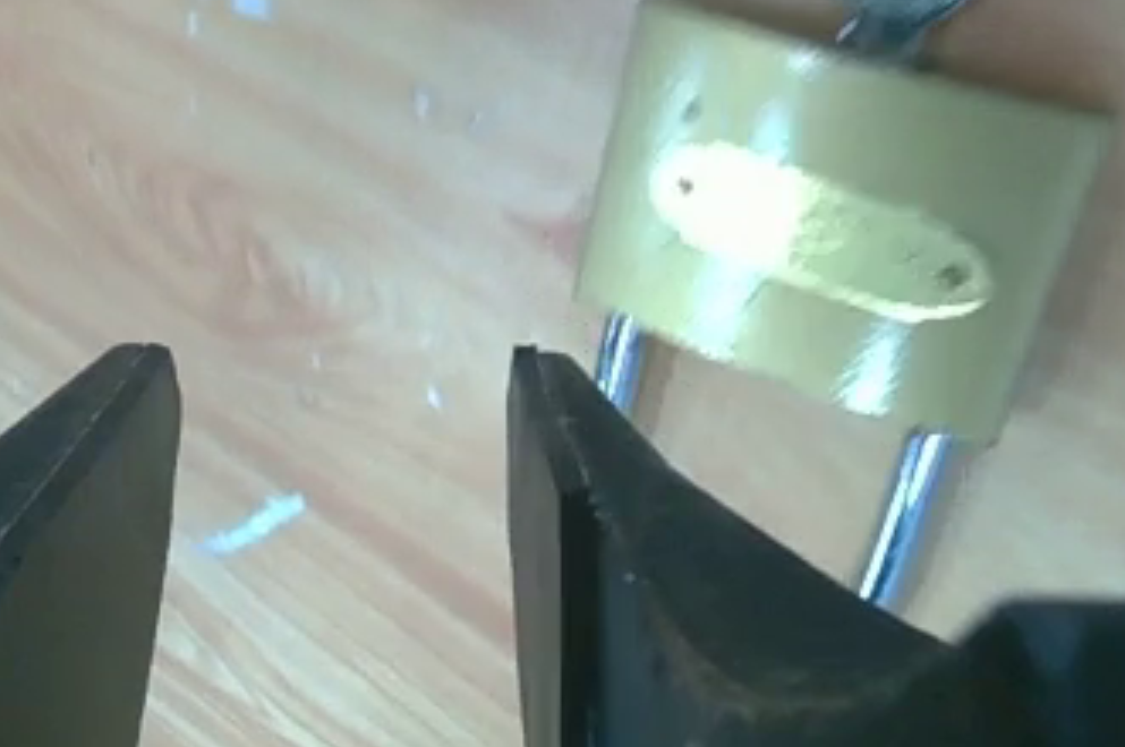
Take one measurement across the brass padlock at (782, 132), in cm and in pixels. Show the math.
Physical span ≈ 6.8 cm
Edge pixels: (632, 45), (1049, 288)
Span in pixels = sqrt((1049 - 632)^2 + (288 - 45)^2) = 483 px
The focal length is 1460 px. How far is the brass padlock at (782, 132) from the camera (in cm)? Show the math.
Depth = focal length * physical span / span in pixels = 1460 * 6.8 / 483 = 20.6 cm
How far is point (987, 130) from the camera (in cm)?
19.9
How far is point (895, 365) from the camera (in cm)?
20.7
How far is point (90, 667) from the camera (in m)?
0.110
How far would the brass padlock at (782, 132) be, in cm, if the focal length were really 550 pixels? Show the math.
Depth = focal length * physical span / span in pixels = 550 * 6.8 / 483 = 7.7 cm
